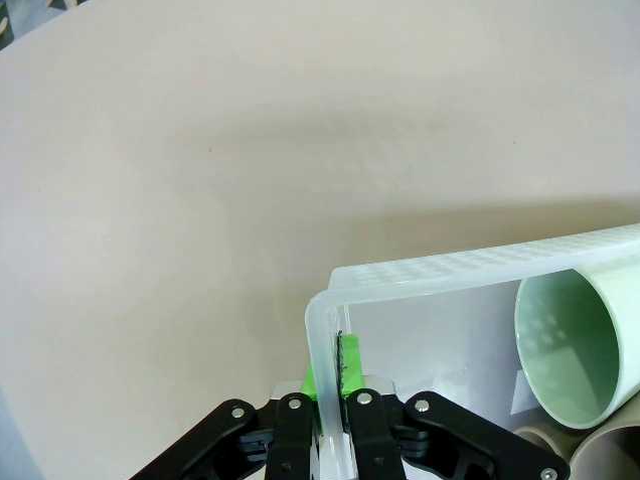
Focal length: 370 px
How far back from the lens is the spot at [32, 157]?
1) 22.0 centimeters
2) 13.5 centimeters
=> 1
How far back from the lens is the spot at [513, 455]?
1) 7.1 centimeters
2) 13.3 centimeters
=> 1
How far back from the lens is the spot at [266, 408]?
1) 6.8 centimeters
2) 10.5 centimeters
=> 2
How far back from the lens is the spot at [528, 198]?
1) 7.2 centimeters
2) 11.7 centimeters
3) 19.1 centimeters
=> 3
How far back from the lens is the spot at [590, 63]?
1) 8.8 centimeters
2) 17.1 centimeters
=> 2
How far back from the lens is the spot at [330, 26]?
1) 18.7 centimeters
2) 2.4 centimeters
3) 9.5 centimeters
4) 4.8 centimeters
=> 1
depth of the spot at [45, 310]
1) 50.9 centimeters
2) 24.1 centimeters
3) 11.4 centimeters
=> 2
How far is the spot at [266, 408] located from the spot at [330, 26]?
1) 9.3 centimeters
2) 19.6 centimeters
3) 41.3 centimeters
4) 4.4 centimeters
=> 2
